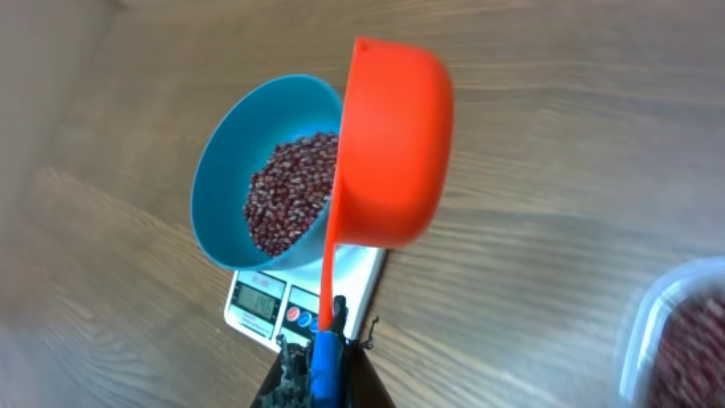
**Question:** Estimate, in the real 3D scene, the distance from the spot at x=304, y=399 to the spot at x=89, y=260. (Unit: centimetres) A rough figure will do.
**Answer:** 70 cm

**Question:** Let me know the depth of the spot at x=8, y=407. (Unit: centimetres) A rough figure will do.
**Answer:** 61 cm

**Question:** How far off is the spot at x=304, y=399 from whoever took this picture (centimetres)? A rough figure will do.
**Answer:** 7 cm

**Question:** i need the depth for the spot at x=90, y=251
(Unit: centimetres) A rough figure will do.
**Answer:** 64 cm

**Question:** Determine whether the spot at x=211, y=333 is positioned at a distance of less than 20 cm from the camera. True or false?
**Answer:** False

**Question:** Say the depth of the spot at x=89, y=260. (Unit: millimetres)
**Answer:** 633 mm

